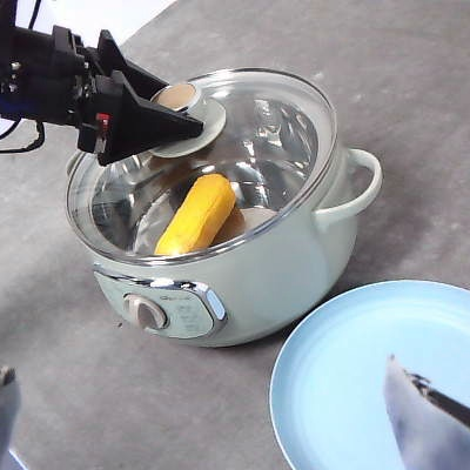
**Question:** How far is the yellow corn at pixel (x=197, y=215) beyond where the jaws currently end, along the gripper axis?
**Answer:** 35.9 cm ahead.

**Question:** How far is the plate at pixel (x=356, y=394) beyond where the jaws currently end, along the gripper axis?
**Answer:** 23.9 cm ahead.

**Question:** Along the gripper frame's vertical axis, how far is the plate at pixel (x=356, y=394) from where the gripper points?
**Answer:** The up/down offset of the plate at pixel (x=356, y=394) from the tool axis, in gripper coordinates, is 16.1 cm down.

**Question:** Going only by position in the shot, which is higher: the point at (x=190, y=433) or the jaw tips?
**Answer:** The jaw tips are higher in the shot.

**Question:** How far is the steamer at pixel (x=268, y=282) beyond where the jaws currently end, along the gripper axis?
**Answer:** 26.5 cm ahead.

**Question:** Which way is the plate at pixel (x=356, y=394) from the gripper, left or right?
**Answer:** Right.

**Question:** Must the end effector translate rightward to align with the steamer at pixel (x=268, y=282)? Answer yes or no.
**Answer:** Yes

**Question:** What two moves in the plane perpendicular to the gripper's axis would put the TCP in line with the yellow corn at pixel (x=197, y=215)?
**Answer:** The gripper should go 0.7 cm left and 4.8 cm down.

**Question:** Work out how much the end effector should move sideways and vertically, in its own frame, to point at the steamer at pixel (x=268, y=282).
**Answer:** To line the gripper up with the steamer at pixel (x=268, y=282) in its own frame, it should move 4.8 cm right and 7.7 cm down.

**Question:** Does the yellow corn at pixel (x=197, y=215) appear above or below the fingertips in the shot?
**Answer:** In the shot, the yellow corn at pixel (x=197, y=215) is above the fingertips.

